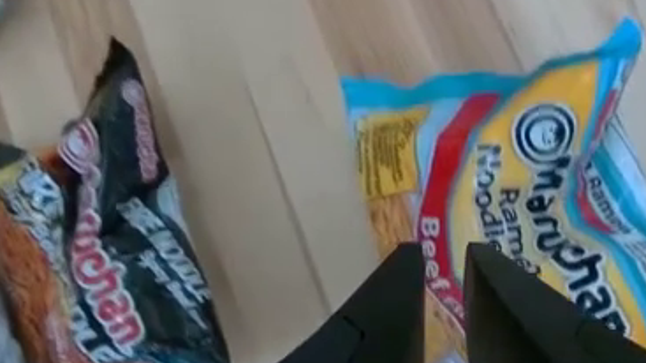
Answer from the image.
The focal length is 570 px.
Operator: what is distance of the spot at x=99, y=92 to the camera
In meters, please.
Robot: ~0.25 meters.
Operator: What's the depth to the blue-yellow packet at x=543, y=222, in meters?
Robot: ~0.19 meters.
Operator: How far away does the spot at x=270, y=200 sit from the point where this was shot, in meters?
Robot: ~0.27 meters.
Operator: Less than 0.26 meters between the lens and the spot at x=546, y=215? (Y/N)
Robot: Y.
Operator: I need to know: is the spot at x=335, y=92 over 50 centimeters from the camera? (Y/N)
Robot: N.
